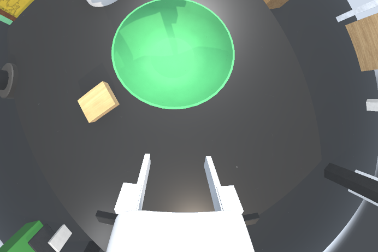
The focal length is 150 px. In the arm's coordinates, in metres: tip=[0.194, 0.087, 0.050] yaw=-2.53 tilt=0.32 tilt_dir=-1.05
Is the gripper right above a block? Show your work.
Block: at (98, 101)
Spot straight below the gripper: (173, 141)
Offset right in the image ≈ -0.121 m
Offset up in the image ≈ 0.061 m
Image right, in the arm's axes = (cos(yaw), sin(yaw)) = (cos(-2.53), sin(-2.53)) = (-0.819, -0.574)
Image up, in the arm's axes = (-sin(yaw), cos(yaw)) = (0.574, -0.819)
Move = offset right × image right + offset up × image up = -0.121 × (-0.819, -0.574) + 0.061 × (0.574, -0.819) = (0.134, 0.019) m
Goal = tip + move = (0.194, 0.087) + (0.134, 0.019) = (0.328, 0.106) m
Distance to move = √(0.134² + 0.019²) = 0.135 m
Lined up (within 0.02 m)? 0.135 ≥ 0.02, so no
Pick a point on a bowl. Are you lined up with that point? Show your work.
Bowl: at (172, 53)
Spot straight below the gripper: (173, 141)
Offset right in the image ≈ -0.007 m
Offset up in the image ≈ 0.144 m
Image right, in the arm's axes = (cos(yaw), sin(yaw)) = (cos(-2.53), sin(-2.53)) = (-0.819, -0.574)
Image up, in the arm's axes = (-sin(yaw), cos(yaw)) = (0.574, -0.819)
Move = offset right × image right + offset up × image up = -0.007 × (-0.819, -0.574) + 0.144 × (0.574, -0.819) = (0.088, -0.114) m
Goal = tip + move = (0.194, 0.087) + (0.088, -0.114) = (0.282, -0.027) m
Distance to move = √(0.088² + (-0.114)²) = 0.144 m
Lined up (within 0.02 m)? 0.144 ≥ 0.02, so no
